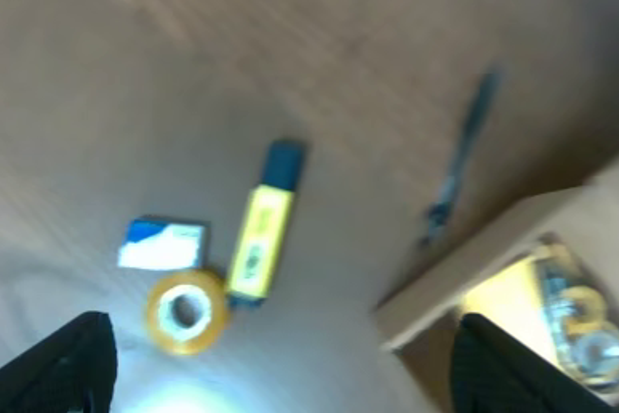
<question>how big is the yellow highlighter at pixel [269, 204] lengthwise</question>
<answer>11.6 cm</answer>
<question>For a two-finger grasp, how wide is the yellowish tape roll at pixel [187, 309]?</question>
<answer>5.6 cm</answer>
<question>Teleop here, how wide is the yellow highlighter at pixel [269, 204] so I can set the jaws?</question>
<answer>2.9 cm</answer>
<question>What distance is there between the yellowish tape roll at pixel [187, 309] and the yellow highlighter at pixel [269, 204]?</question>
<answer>9.2 cm</answer>
